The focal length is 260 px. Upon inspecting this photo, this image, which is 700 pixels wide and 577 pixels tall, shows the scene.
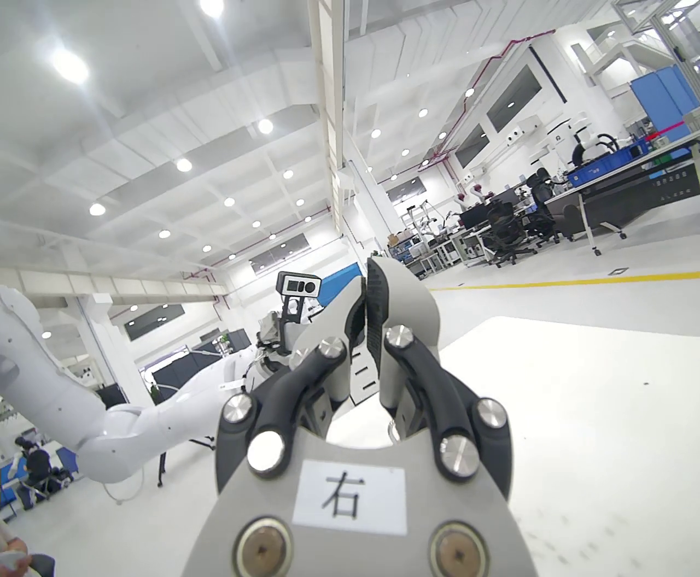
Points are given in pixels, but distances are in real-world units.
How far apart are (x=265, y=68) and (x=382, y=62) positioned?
1660 millimetres

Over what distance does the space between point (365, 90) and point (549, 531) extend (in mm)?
4845

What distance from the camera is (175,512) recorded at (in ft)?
7.021

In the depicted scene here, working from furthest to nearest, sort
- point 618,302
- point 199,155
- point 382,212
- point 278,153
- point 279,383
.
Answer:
point 382,212, point 278,153, point 199,155, point 618,302, point 279,383

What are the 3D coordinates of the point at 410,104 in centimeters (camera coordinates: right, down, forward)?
(105.5, -331.0, 498.9)

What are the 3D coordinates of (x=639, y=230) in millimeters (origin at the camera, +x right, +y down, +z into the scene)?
(2987, -474, 2611)

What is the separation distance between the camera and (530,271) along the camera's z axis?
11.368ft

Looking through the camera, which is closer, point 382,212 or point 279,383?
point 279,383

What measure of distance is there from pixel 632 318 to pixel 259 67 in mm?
4259

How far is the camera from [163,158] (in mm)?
3405

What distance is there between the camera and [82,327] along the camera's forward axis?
4.114 m

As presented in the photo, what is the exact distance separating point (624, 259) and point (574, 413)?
2.943 m

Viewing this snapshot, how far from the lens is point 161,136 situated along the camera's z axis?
312.5cm

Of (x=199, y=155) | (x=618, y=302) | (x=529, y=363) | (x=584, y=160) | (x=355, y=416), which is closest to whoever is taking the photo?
(x=529, y=363)

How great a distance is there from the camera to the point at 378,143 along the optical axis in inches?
225.44

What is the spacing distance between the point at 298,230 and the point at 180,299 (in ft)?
10.962

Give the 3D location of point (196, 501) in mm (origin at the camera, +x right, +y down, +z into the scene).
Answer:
(-1454, 2045, 2188)

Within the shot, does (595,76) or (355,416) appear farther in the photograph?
(595,76)

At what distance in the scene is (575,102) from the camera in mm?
4112

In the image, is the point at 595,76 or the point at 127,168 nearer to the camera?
the point at 127,168

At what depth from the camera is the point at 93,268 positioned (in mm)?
4360

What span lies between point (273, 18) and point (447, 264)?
18.221 feet

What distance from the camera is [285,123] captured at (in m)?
4.127
